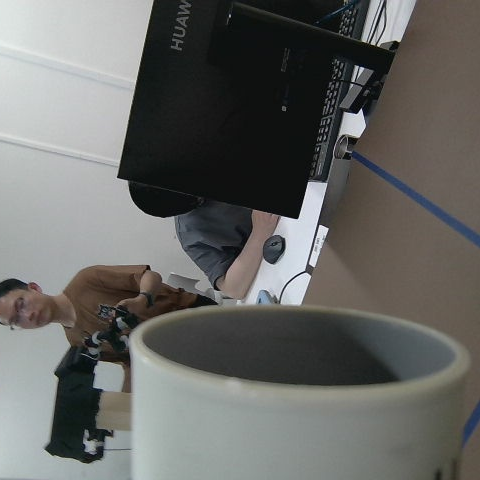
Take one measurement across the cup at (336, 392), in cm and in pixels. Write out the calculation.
Physical size ~ 7.3 cm
Edges: (134, 392), (462, 392)
Size in pixels = 462 - 134 = 328 px
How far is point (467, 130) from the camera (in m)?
0.482
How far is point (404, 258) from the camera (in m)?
0.546
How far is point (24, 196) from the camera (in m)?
2.467
